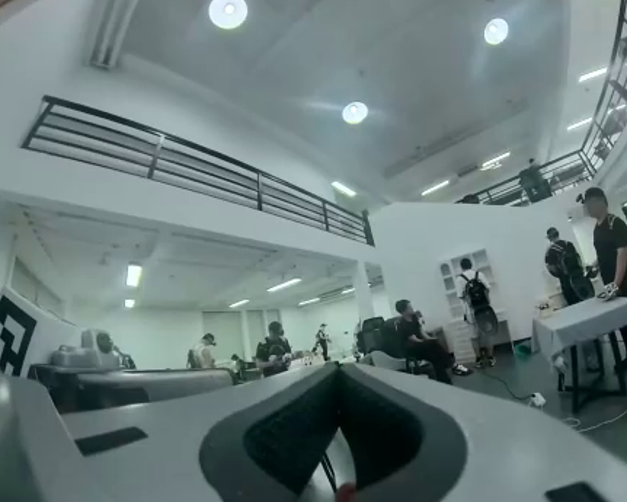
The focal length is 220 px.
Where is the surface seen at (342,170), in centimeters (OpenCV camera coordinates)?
(79.1, -225.3, 586.8)

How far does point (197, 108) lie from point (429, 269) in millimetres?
5567

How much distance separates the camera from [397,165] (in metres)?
6.991

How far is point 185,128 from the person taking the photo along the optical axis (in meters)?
3.067

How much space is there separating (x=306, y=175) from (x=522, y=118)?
24.770ft

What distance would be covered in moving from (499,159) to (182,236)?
10330 millimetres

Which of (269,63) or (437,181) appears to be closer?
(269,63)

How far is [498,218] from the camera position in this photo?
351.5 cm

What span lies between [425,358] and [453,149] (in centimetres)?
718.9

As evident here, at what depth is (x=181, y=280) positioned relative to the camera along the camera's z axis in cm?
437.1

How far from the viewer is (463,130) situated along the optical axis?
18.121 feet

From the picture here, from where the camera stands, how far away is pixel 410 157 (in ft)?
21.884

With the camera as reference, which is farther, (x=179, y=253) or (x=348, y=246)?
(x=348, y=246)

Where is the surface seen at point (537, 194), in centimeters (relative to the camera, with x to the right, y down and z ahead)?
(598.9, -155.7, 403.6)

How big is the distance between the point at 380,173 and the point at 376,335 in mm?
6071

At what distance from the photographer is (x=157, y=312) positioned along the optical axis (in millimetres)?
5491

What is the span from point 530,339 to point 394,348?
9.030 feet

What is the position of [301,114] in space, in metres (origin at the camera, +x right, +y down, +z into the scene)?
(-0.342, -3.354, 4.866)

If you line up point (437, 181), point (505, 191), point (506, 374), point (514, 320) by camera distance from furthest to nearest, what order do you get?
point (437, 181) > point (505, 191) > point (514, 320) > point (506, 374)

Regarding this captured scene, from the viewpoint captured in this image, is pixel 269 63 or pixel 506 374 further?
pixel 269 63

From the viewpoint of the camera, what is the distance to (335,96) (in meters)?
4.505

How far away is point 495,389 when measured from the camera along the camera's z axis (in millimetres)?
1834

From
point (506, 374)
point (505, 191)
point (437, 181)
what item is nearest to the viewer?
point (506, 374)
